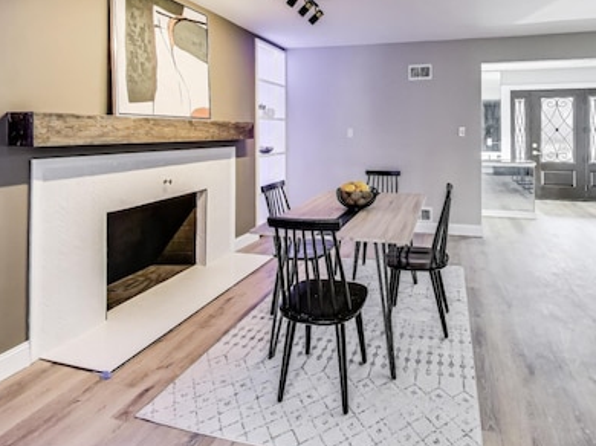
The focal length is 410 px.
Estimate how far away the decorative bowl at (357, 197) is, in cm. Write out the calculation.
Edges: (336, 193), (379, 193)
Real size ≈ 28.7 cm
Size in pixels = 379 - 336 = 43 px
Distance = focal length * real size / size in pixels = 410 * 28.7 / 43 = 273.7 cm
